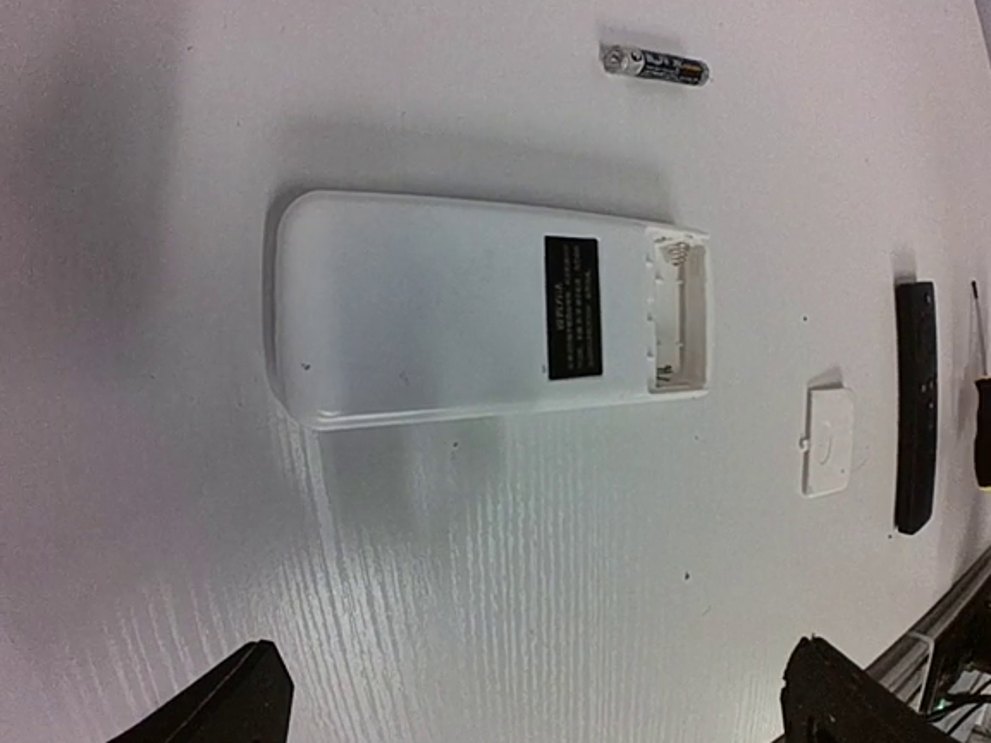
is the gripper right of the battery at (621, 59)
No.
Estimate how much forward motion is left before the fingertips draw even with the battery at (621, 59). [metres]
Approx. 0.135 meters.
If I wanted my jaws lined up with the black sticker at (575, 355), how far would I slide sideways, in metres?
0.011 meters right.
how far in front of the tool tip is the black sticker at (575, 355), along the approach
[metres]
Approx. 0.080 meters.
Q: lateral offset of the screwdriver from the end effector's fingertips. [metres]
0.331 meters right.
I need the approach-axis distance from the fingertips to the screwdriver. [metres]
Approx. 0.230 meters.
